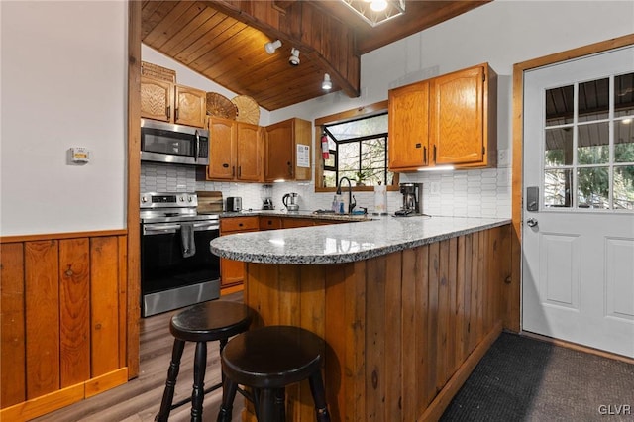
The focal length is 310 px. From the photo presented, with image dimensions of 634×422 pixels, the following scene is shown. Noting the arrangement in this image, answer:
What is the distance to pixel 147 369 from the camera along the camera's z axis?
77.2 inches

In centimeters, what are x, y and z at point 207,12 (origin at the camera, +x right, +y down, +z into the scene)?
(-111, -201, 318)

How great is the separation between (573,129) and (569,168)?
0.29 m

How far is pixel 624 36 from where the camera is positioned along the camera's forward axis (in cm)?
209

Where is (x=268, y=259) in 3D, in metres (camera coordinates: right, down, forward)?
(-0.14, 0.14, 0.91)

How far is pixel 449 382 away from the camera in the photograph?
5.38 feet

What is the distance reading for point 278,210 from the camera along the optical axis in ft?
15.1

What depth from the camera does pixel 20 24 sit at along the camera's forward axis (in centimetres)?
149

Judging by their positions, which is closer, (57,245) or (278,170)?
(57,245)

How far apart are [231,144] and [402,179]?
2202mm

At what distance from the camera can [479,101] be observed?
95.3 inches

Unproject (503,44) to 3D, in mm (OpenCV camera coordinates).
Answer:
(1560, -1395, 2623)

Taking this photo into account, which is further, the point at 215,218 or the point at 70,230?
the point at 215,218

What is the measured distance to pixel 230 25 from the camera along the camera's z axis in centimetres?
333

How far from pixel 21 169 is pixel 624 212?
3.51 m

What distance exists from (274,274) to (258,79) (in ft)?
12.0

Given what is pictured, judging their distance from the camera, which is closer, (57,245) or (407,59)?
(57,245)

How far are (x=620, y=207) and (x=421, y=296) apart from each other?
1.79m

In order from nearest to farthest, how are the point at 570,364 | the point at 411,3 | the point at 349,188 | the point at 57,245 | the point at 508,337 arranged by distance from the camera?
the point at 57,245
the point at 570,364
the point at 508,337
the point at 411,3
the point at 349,188

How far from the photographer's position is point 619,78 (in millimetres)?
2129

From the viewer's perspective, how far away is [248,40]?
350 centimetres

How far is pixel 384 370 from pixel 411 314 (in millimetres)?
263

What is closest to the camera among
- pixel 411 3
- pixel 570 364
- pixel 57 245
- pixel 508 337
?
pixel 57 245
